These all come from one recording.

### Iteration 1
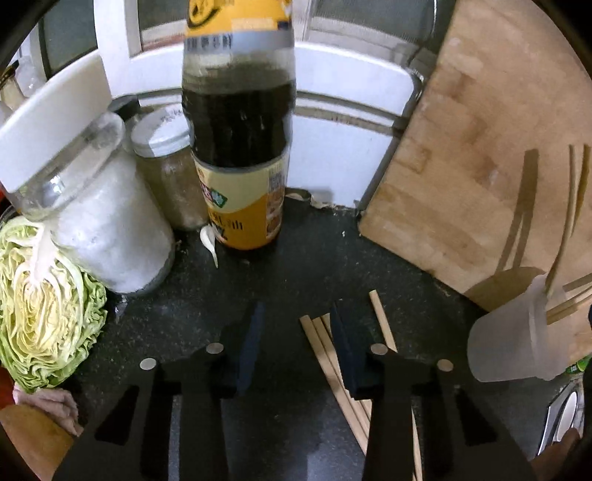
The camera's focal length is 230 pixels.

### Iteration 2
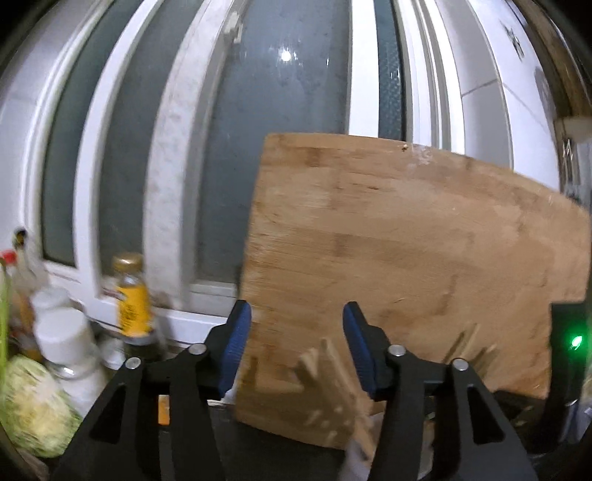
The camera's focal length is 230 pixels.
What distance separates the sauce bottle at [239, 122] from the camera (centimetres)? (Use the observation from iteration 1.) The sauce bottle at [239, 122] is at a depth of 8.7 cm.
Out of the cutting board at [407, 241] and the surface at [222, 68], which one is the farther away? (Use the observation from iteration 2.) Of the cutting board at [407, 241] and the surface at [222, 68], the camera is farther from the surface at [222, 68].
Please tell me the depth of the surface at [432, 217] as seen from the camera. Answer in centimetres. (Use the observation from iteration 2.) The z-distance from the camera to the surface at [432, 217] is 19.1 cm.
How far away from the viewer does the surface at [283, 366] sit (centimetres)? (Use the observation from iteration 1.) Measured from the camera, the surface at [283, 366] is 15.2 cm away.
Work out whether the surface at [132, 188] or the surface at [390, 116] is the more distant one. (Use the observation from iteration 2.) Of the surface at [132, 188] and the surface at [390, 116], the more distant from the viewpoint is the surface at [390, 116].
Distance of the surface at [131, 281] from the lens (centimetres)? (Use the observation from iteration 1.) The depth of the surface at [131, 281] is 13.1 cm.
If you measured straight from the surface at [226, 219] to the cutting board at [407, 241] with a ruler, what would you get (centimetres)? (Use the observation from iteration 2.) The Euclidean distance from the surface at [226, 219] to the cutting board at [407, 241] measures 24.6 cm.
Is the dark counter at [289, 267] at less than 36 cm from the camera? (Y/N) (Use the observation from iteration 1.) Y
